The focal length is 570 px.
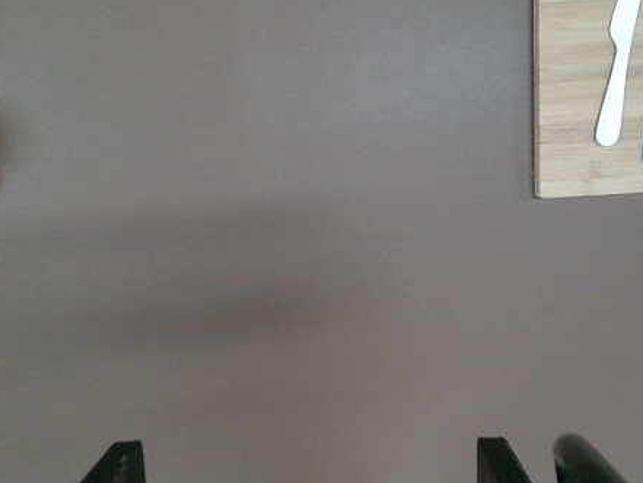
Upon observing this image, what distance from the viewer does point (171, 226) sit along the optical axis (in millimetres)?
596

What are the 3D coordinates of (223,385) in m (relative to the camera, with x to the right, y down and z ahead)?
(-0.107, 0.159, 0.627)

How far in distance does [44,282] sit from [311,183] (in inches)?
12.02

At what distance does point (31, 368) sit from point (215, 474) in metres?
0.236

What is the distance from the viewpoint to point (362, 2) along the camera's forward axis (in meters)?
0.547

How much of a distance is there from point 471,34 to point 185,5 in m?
0.281

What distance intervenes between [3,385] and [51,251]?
167 millimetres

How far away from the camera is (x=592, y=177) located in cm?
55.4

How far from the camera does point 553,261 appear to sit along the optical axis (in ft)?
1.921

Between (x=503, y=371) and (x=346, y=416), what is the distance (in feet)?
0.594

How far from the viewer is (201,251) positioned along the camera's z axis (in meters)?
0.600

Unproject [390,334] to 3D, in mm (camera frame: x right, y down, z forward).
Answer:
(74, 101, 608)

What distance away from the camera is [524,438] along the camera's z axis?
62.4cm

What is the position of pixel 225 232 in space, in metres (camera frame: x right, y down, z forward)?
(-0.100, -0.009, 0.595)

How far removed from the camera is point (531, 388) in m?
0.613

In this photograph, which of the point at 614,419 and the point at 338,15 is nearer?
the point at 338,15

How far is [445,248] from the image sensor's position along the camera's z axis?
23.16 inches

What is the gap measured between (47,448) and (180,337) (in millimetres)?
208

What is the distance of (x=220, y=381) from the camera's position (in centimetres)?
62.6
